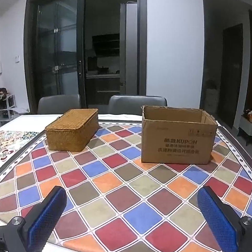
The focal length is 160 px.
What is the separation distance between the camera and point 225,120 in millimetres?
2976

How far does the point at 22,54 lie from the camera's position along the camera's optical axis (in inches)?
64.94

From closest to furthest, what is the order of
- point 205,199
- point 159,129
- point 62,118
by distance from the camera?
1. point 205,199
2. point 159,129
3. point 62,118

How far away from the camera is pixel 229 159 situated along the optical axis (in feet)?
1.64

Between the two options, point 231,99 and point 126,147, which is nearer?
point 126,147

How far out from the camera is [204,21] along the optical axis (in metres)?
1.25

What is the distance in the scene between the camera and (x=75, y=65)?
69.31 inches

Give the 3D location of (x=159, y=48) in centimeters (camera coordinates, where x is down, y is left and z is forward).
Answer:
(-78.5, -33.0, 144.4)

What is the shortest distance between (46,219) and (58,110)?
114.0cm

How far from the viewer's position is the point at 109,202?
353mm

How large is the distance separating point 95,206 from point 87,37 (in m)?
3.94

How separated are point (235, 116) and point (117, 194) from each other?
116.96 inches

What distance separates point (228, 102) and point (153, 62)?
2301 millimetres

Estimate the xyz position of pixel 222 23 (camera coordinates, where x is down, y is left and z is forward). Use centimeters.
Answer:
(-242.3, -214.9, 258.3)

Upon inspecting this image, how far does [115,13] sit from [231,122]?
3.44m

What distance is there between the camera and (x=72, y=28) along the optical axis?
1575 millimetres

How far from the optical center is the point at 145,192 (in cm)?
38.3

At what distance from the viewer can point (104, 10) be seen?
303.9 cm

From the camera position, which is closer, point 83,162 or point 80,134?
point 83,162

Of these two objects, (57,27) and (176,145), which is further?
(57,27)

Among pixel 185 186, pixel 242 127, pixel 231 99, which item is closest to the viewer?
pixel 185 186

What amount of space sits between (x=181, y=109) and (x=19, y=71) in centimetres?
215.9

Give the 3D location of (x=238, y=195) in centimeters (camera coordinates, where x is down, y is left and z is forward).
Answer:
(18.6, -31.3, 33.0)
